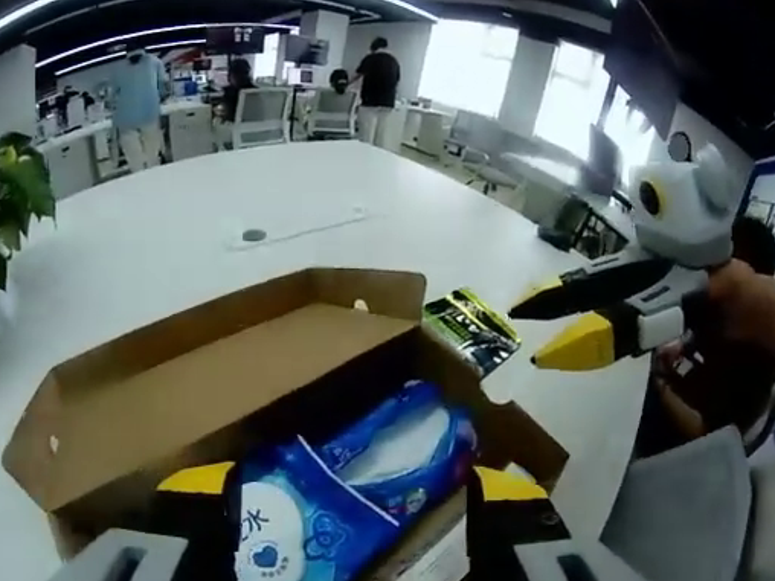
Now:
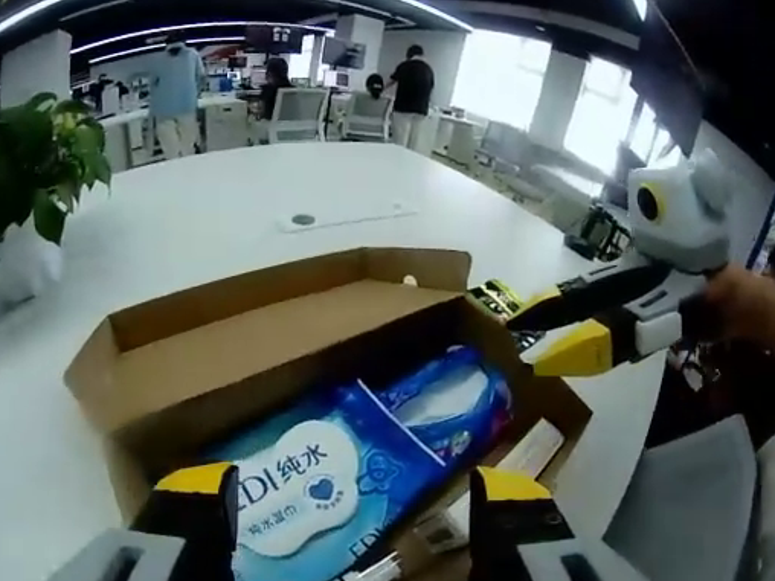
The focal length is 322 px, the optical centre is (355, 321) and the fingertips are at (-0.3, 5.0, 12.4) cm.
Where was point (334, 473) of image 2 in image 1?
[278, 539]
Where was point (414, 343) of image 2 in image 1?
[363, 385]
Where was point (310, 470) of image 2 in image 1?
[252, 536]
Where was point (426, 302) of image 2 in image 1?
[376, 341]
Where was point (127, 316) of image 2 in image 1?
[71, 367]
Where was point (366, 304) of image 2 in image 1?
[309, 342]
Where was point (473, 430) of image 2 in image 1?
[429, 487]
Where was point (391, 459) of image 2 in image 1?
[338, 522]
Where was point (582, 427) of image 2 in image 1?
[557, 473]
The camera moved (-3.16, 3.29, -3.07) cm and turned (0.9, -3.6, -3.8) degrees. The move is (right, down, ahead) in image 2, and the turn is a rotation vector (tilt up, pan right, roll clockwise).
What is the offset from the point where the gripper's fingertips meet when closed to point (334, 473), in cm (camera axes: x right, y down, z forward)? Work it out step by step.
Match in image 1: (278, 539)
Lens distortion: too large to triangulate
Depth by eye ≈ 18.6 cm
Right of the camera ≈ -1.3 cm
Down from the camera ≈ 9.5 cm
From the fingertips = (right, down, depth) − fingertips = (-1.3, 9.5, 18.6) − (-0.3, 5.0, 12.4) = (-1.0, 4.5, 6.2) cm
Would the fingertips close on that exact spot? no
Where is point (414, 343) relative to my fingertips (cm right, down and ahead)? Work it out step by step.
Match in image 1: (363, 385)
Lens distortion: small
With the camera's turn undone = (363, 385) rotated by (-0.9, 3.6, 3.8) degrees = (379, 392)
Disparity in y = 392 − 343 = 49 px
Pixels from centre = 392 − 321 = 71 px
Depth = (focal length × move down − pixels from centre × move ahead) ÷ disparity = (322 × 3.29 − 71 × (-3.07)) ÷ 49 = (1059.38 − (-217.97)) ÷ 49 = 1277.35 ÷ 49 = 26.1 cm
Right of the camera = (x − centre x) × depth ÷ focal length = (414 − 355) × 26.1 ÷ 322 = 4.8 cm
Down from the camera = (y − centre y) × depth ÷ focal length = (343 − 321) × 26.1 ÷ 322 = 1.8 cm
From the fingertips = (right, down, depth) − fingertips = (4.8, 1.8, 26.1) − (-0.3, 5.0, 12.4) = (5.1, -3.2, 13.7) cm
Would the fingertips close on that exact spot? no
